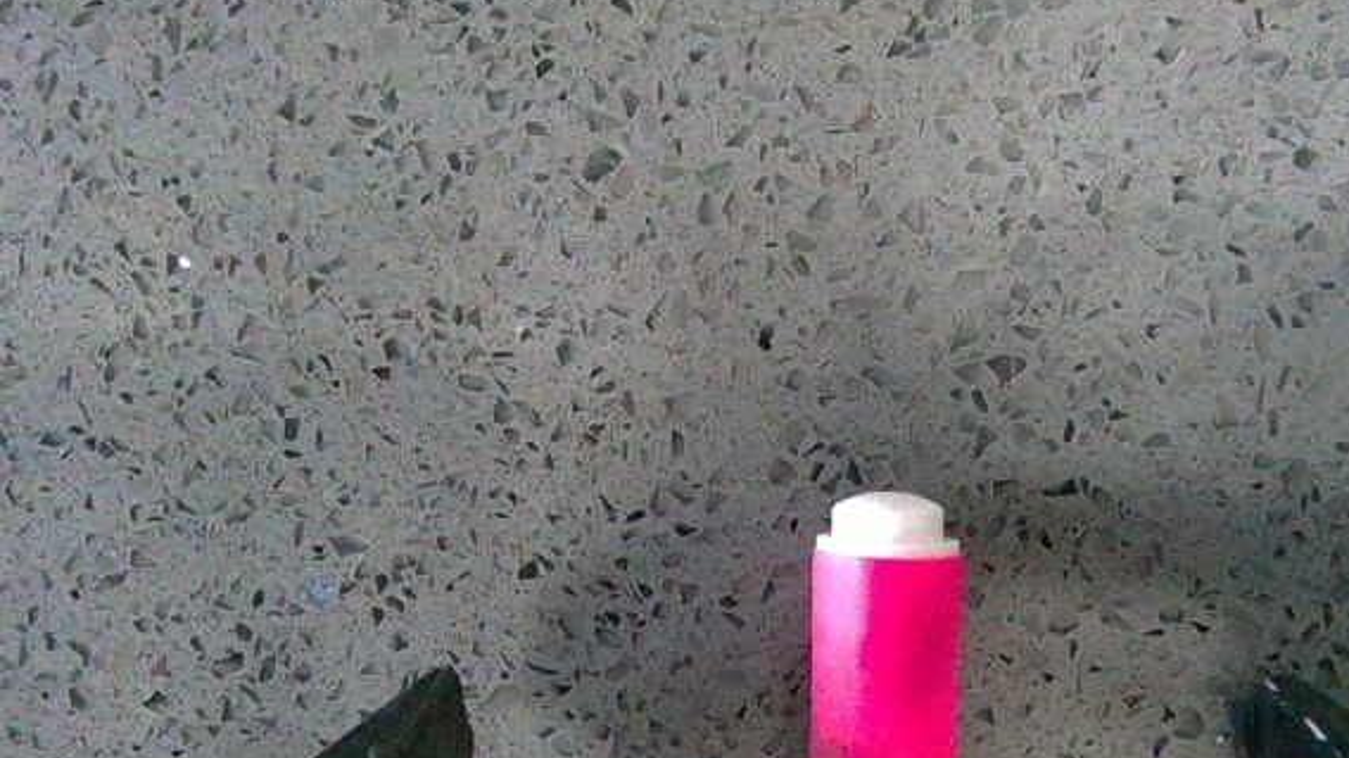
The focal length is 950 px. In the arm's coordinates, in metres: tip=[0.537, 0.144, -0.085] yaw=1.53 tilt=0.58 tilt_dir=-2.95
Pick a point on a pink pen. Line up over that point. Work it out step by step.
Pink pen: at (884, 561)
Where the gripper would land: (835, 703)
Offset right in the image ≈ 0.005 m
Offset up in the image ≈ 0.016 m
Image right, in the arm's axes = (cos(yaw), sin(yaw)) = (cos(1.53), sin(1.53)) = (0.041, 0.999)
Image up, in the arm's axes = (-sin(yaw), cos(yaw)) = (-0.999, 0.041)
Move = offset right × image right + offset up × image up = 0.005 × (0.041, 0.999) + 0.016 × (-0.999, 0.041) = (-0.016, 0.006) m
New position = tip + move = (0.537, 0.144) + (-0.016, 0.006) = (0.521, 0.150) m
Length of the move = √((-0.016)² + 0.006²) = 0.017 m
Lined up to begin with (within 0.02 m)? 0.017 < 0.02, so yes
